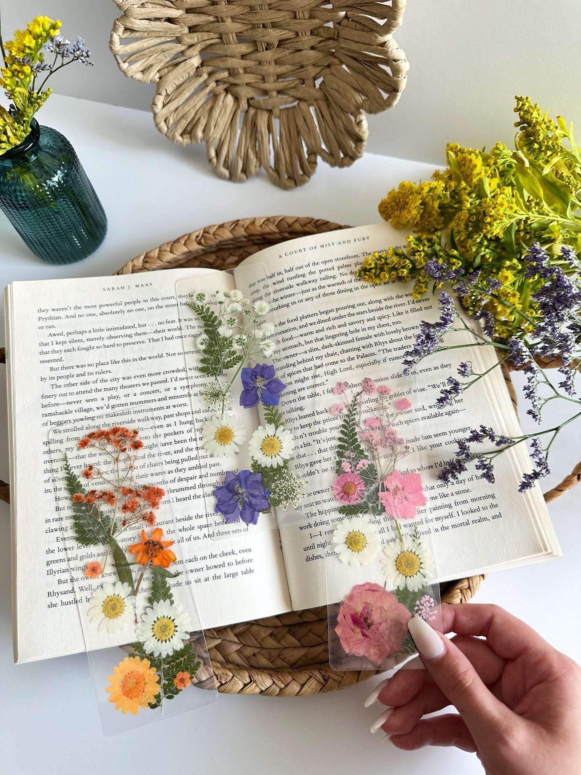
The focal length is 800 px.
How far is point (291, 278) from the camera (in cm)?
44.0
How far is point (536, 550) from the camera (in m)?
0.39
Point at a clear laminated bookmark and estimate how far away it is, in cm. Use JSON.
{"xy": [128, 573], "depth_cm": 39.8}
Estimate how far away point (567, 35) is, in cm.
43.0
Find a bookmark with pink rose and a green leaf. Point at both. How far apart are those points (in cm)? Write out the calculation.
Bookmark with pink rose: pixel (378, 525), depth: about 40.3 cm
Green leaf: pixel (86, 514), depth: about 40.5 cm
Offset across the image: about 14.8 cm
Depth offset = 40.5 - 40.3 = 0.2 cm
Distance = sqrt(offset across the image^2 + depth offset^2) = sqrt(14.8^2 + 0.2^2) = 14.8 cm
